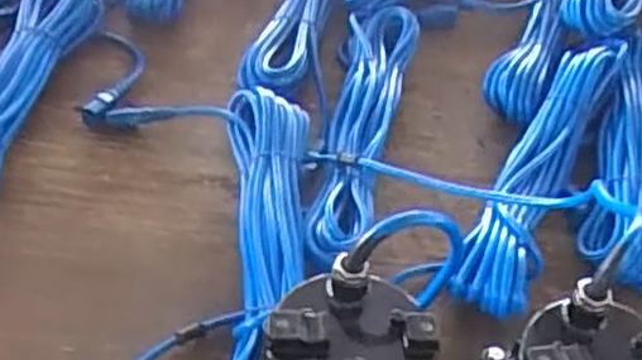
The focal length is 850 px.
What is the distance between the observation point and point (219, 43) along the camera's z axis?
0.889m

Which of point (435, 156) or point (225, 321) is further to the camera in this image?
point (435, 156)

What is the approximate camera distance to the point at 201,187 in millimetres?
801

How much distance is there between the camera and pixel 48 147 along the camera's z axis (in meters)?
0.804

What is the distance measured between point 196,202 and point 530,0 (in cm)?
43.3

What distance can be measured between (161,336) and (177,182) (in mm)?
173

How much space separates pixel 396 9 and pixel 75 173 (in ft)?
1.241

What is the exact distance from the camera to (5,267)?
2.362 feet

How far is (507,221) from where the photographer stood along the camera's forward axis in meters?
0.705

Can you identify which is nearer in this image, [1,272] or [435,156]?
[1,272]

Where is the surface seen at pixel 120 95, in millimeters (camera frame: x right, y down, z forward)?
(-199, -84, 843)

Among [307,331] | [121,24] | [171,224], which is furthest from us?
[121,24]

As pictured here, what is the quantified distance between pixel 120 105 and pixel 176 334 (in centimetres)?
26.2

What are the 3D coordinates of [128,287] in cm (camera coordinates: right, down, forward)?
(-16.3, 9.1, 71.4)

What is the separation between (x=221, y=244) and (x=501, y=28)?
428 millimetres

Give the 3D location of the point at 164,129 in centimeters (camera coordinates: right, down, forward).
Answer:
(-15.1, -4.9, 82.4)

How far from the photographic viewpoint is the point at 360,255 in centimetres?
42.2

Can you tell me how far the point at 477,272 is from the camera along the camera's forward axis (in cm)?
69.0

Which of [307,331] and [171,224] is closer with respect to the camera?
[307,331]

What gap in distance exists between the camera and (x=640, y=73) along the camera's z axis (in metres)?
0.868

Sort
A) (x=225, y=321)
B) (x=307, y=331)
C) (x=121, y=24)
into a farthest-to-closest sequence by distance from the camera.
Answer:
(x=121, y=24) > (x=225, y=321) > (x=307, y=331)

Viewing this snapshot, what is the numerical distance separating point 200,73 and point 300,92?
0.121 metres

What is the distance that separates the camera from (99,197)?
2.536 feet
